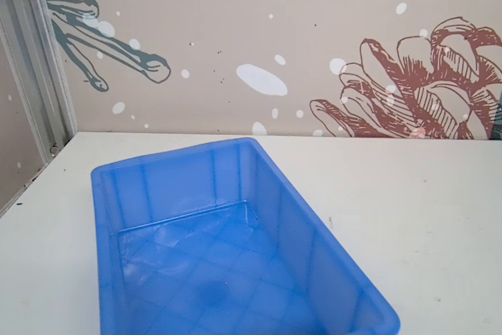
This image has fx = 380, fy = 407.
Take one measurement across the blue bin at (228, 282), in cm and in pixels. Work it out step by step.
True span ≈ 13.2 cm
Opposite edges: (100, 333), (337, 240)
Span in pixels = √((337 - 100)² + (333 - 240)²) = 255 px
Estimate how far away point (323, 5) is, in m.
0.42
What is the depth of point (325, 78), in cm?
46.1
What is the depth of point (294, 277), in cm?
27.2
